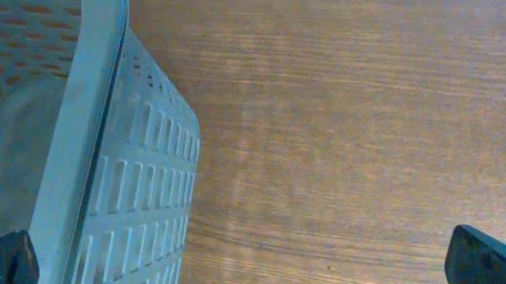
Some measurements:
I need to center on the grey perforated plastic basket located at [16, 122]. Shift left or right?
left
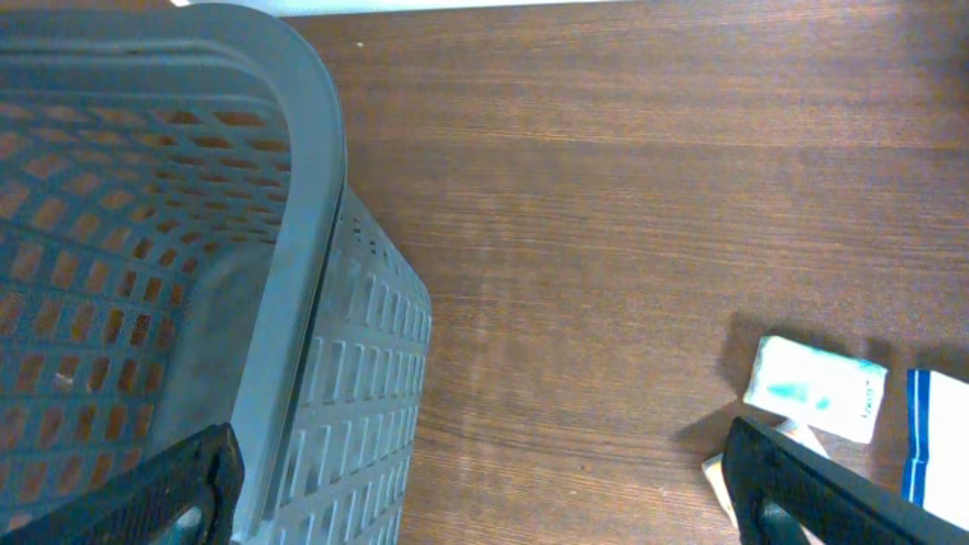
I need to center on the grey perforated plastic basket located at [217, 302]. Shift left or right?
left
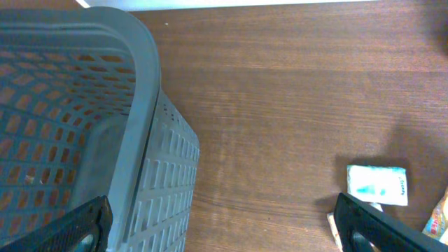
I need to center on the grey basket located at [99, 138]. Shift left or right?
left
